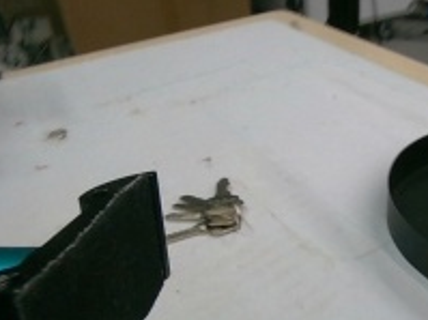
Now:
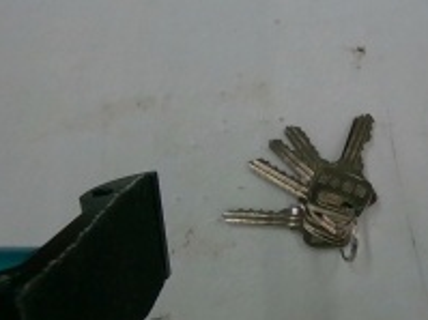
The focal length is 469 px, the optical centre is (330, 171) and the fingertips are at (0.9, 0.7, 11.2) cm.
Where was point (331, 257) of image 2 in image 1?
[229, 235]
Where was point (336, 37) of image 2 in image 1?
[192, 158]
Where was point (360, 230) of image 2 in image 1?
[240, 220]
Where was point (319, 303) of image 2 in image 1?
[232, 254]
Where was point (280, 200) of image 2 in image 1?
[190, 224]
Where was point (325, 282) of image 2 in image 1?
[231, 245]
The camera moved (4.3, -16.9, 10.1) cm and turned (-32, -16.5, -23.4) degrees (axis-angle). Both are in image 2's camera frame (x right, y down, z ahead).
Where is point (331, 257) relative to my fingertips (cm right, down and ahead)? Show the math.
Same point in image 1: (229, 235)
Lens distortion: small
Corrected for the turn = (229, 235) rotated by (32, 16.5, 23.4) degrees = (402, -54)
Parallax in y = -54 − 257 = -311 px
Pixels from centre = -54 − 171 = -225 px
Depth = (focal length × move down − pixels from centre × move ahead) / parallax = (469 × (-16.9) − (-225) × 10.1) / (-311) = (-7926.1 − (-2272.5)) / (-311) = -5653.6 / (-311) = 18.2 cm
Right of the camera = (x − centre x) × depth / focal length = (331 − 330) × 18.2 / 469 = 0.0 cm
Down from the camera = (y − centre y) × depth / focal length = (257 − 171) × 18.2 / 469 = 3.3 cm
From the fingertips = (right, down, depth) − fingertips = (0.0, 3.3, 18.2) − (0.9, 0.7, 11.2) = (-0.9, 2.6, 7.0) cm
Between the fingers? no
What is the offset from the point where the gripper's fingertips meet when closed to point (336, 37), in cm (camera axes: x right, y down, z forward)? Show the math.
Same point in image 1: (192, 158)
Lens distortion: small
Corrected for the turn = (192, 158) rotated by (32, 16.5, 23.4) degrees = (397, -166)
Parallax in y = -166 − 37 = -203 px
Pixels from centre = -166 − 171 = -337 px
Depth = (focal length × move down − pixels from centre × move ahead) / parallax = (469 × (-16.9) − (-337) × 10.1) / (-203) = (-7926.1 − (-3403.7)) / (-203) = -4522.4 / (-203) = 22.3 cm
Right of the camera = (x − centre x) × depth / focal length = (336 − 330) × 22.3 / 469 = 0.3 cm
Down from the camera = (y − centre y) × depth / focal length = (37 − 171) × 22.3 / 469 = -6.4 cm
From the fingertips = (right, down, depth) − fingertips = (0.3, -6.4, 22.3) − (0.9, 0.7, 11.2) = (-0.6, -7.1, 11.1) cm
Between the fingers? no
